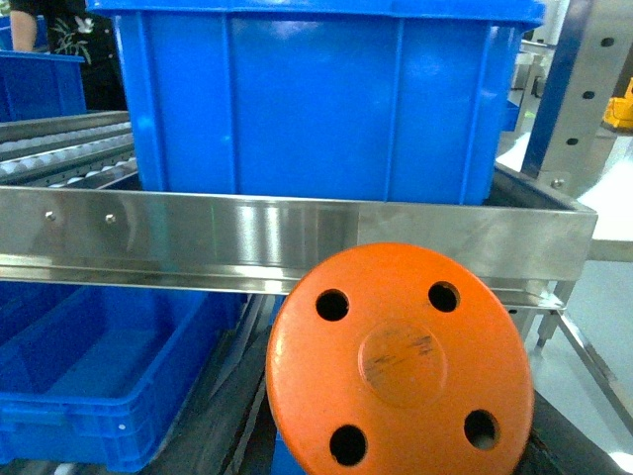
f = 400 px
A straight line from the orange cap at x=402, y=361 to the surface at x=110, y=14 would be 364mm long.
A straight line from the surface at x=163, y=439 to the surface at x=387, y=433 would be 838mm long.
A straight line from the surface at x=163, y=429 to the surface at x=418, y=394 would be 839mm long.
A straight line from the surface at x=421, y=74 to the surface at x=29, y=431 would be 822mm long.
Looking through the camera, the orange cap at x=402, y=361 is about 67mm away.
